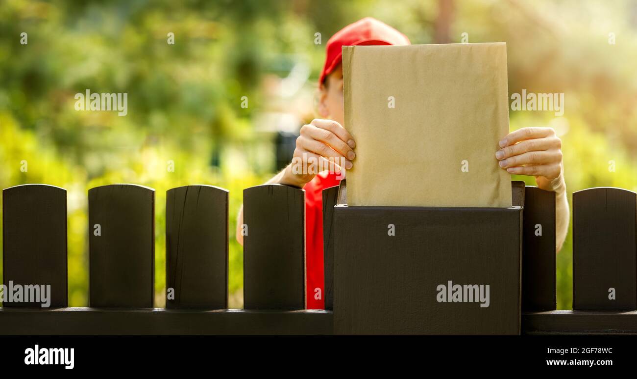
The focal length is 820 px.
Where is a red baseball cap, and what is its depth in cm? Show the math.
Pixel: (359, 38)
Endpoints: (326, 54), (392, 27)
Size in pixels = sqrt((392 - 326)^2 + (54 - 27)^2) = 71 px
True size ≈ 13.0 cm
Distance = focal length * true size / size in pixels = 820 * 13.0 / 71 = 150.1 cm
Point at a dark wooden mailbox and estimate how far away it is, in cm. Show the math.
Pixel: (427, 271)
Endpoints: (334, 270), (519, 271)
Size in pixels = sqrt((519 - 334)^2 + (271 - 270)^2) = 185 px
True size ≈ 25.5 cm
Distance = focal length * true size / size in pixels = 820 * 25.5 / 185 = 113.0 cm
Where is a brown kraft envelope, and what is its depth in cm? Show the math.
Pixel: (427, 124)
Endpoints: (388, 46), (467, 206)
Size in pixels = sqrt((467 - 388)^2 + (206 - 46)^2) = 178 px
True size ≈ 24.4 cm
Distance = focal length * true size / size in pixels = 820 * 24.4 / 178 = 112.4 cm
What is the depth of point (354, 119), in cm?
113.5
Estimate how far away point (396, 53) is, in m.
1.124
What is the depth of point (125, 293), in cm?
129.4
